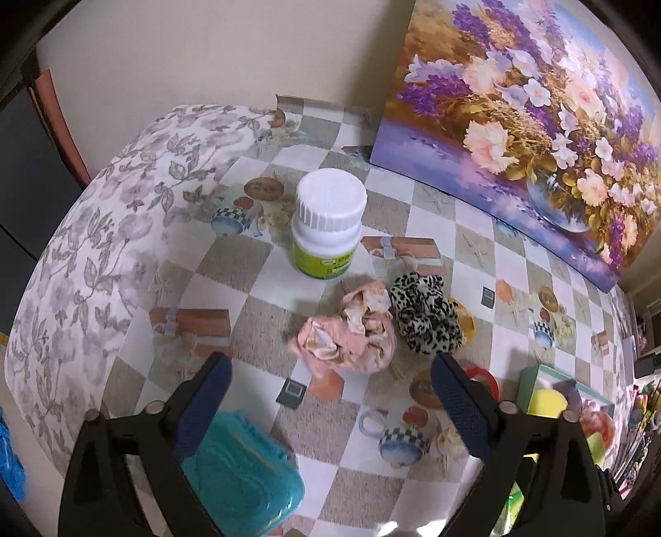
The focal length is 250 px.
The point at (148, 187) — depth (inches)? 11.3 in
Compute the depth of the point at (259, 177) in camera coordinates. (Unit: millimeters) 306 mm
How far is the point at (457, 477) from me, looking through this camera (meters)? 0.176 m
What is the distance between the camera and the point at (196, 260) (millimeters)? 247 mm
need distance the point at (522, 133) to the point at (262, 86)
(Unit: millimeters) 442 mm
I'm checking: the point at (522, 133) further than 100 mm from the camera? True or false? true
